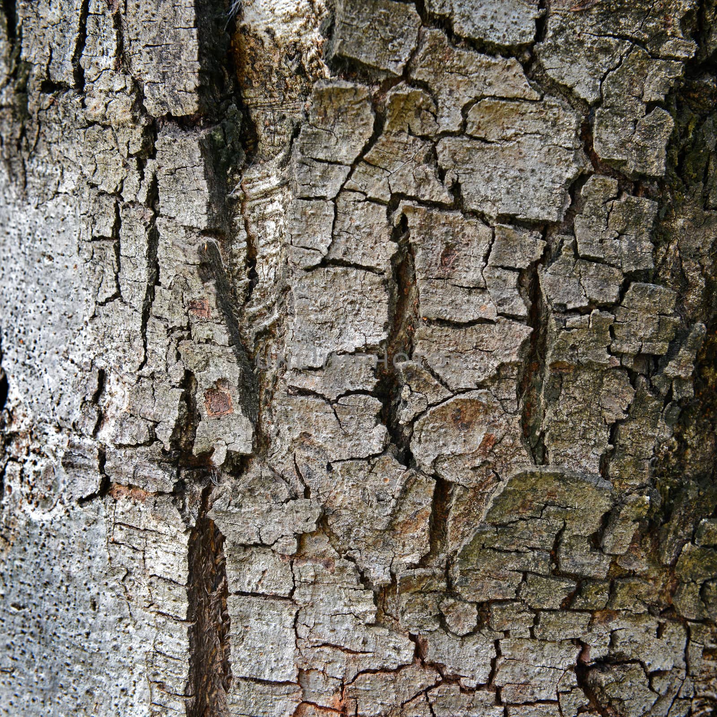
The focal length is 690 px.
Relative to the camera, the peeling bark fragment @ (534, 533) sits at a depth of twenty-six centimetres.
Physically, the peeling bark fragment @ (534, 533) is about seven centimetres in length.
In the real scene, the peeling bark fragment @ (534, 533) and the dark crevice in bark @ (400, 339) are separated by nine centimetres, point to point.
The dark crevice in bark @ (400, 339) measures one centimetre across.
